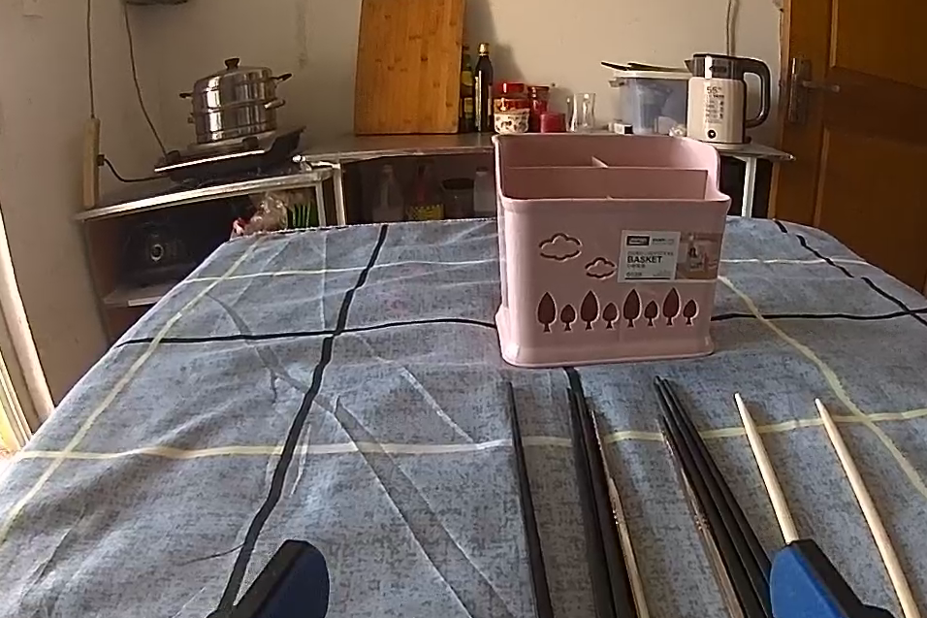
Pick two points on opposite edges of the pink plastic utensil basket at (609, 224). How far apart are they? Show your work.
True size: about 14.4 cm
Opposite edges: (500, 250), (721, 248)
Size in pixels = sqrt((721 - 500)^2 + (250 - 248)^2) = 221 px
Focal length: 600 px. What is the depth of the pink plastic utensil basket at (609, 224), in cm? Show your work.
Depth = focal length * true size / size in pixels = 600 * 14.4 / 221 = 39.1 cm
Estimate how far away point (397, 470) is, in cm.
28.8
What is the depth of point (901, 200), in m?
1.552
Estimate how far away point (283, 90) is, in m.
1.527
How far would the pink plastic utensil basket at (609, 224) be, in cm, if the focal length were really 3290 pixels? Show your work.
Depth = focal length * true size / size in pixels = 3290 * 14.4 / 221 = 214.4 cm
